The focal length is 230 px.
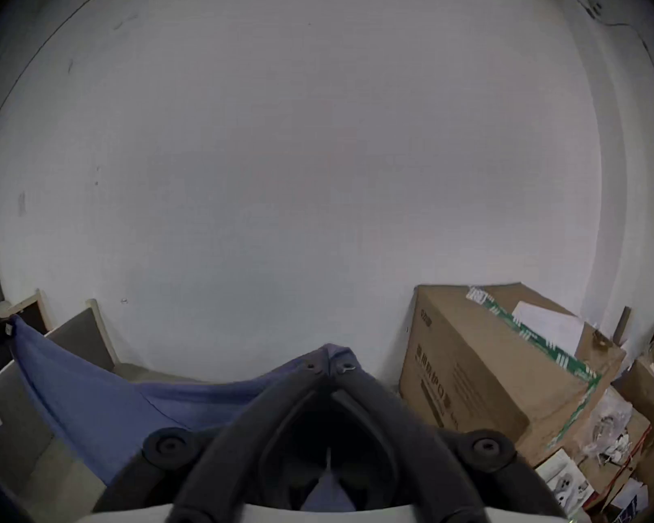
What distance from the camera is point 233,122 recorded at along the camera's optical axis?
61.0cm

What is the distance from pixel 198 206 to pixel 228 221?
0.409 feet

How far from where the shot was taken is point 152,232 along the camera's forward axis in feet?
2.318

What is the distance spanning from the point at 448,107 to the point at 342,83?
36.3 cm

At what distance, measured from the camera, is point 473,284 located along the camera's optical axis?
30.79 inches

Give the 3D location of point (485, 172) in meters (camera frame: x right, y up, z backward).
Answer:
(0.563, 0.314, -0.651)

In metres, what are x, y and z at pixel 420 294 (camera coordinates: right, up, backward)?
(0.330, -0.119, -0.769)

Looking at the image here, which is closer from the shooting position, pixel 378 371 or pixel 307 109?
pixel 307 109

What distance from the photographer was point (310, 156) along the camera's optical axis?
0.650 m

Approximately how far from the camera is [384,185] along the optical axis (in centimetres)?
67.6

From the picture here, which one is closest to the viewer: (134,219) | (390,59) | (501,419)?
(501,419)

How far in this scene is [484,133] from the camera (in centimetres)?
60.8

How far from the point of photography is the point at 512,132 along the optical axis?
59.4cm

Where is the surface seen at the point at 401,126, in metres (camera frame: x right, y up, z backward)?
(0.232, 0.423, -0.618)

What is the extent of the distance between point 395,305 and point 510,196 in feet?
2.031

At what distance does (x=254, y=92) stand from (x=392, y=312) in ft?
2.924

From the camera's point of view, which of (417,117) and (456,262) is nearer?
(417,117)

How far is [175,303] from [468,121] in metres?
1.291

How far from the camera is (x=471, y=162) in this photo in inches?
25.35

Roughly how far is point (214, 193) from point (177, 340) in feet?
2.166

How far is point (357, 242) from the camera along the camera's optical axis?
73.0cm

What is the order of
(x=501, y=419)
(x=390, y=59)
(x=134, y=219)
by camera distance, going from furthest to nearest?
(x=134, y=219), (x=390, y=59), (x=501, y=419)
